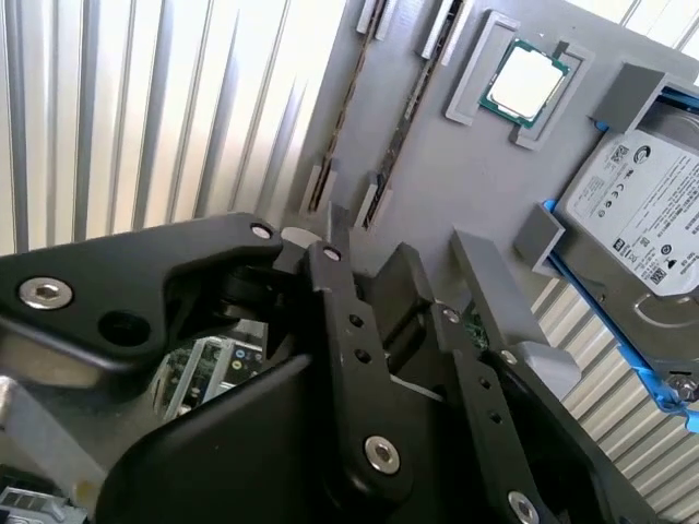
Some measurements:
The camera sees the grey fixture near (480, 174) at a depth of 11.1 inches.
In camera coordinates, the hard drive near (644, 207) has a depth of 8.6 inches.
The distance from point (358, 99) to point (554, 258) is 6.2 inches.
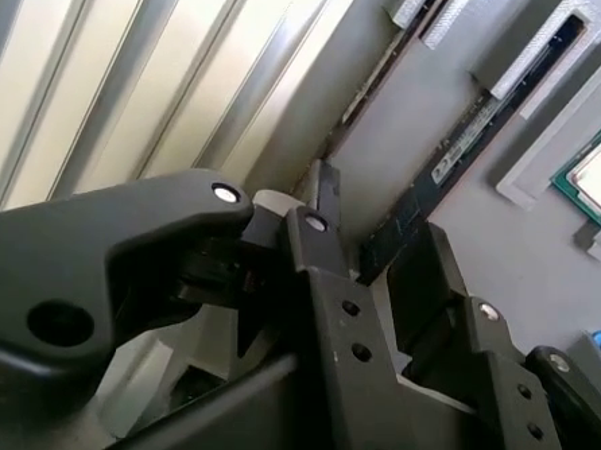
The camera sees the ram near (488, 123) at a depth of 6.4 inches.
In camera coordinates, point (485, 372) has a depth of 3.6 inches.
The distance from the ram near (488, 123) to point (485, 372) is 3.7 inches.
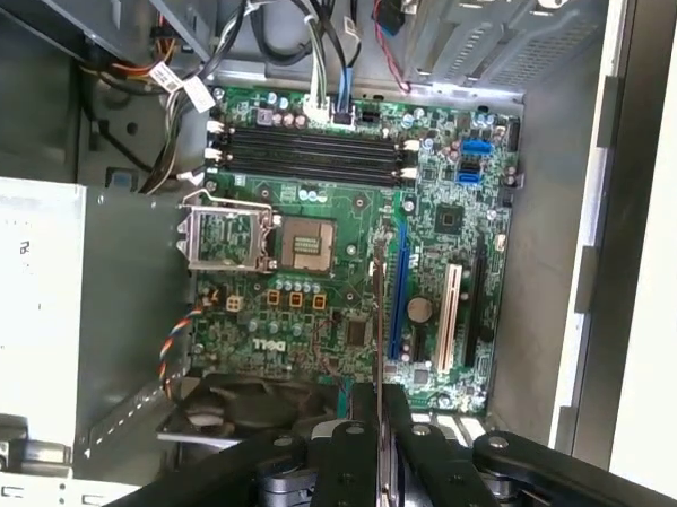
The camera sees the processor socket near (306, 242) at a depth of 14.1 inches.
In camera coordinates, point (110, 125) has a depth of 14.4 inches.
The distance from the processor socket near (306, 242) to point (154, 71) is 6.5 inches.
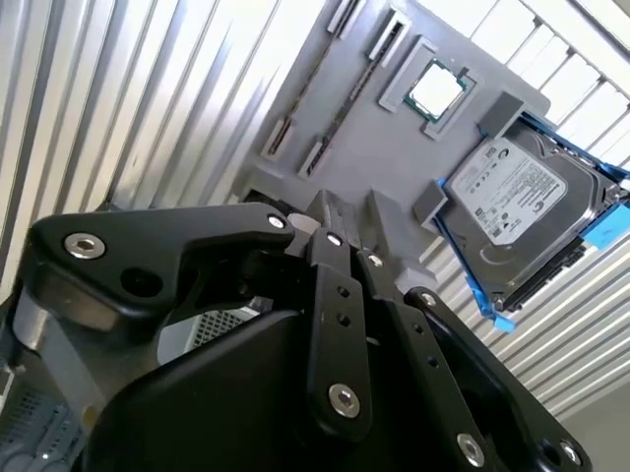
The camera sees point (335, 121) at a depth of 13.1 inches.
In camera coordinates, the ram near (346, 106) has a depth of 12.8 inches.
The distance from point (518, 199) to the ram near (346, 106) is 6.0 inches.
